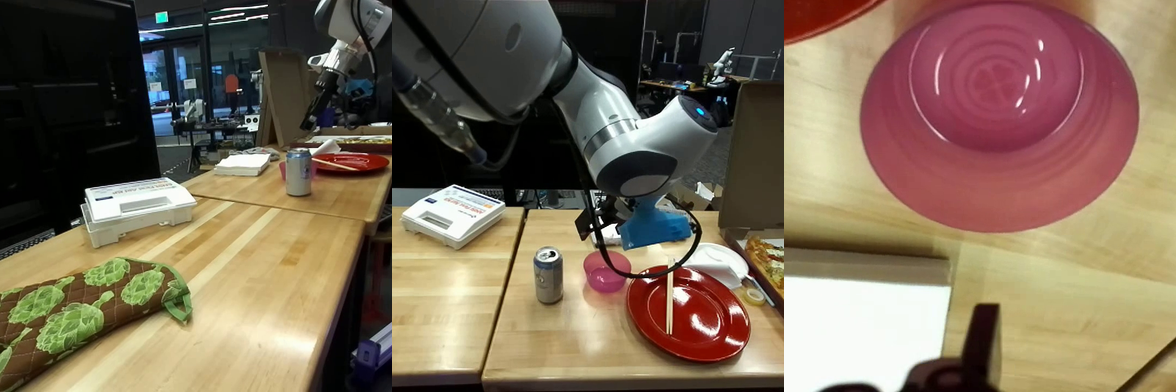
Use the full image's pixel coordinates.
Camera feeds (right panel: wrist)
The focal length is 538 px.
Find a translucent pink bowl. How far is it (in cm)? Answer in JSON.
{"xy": [998, 186], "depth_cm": 28.6}
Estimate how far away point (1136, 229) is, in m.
0.36
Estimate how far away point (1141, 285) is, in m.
0.41
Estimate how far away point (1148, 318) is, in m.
0.45
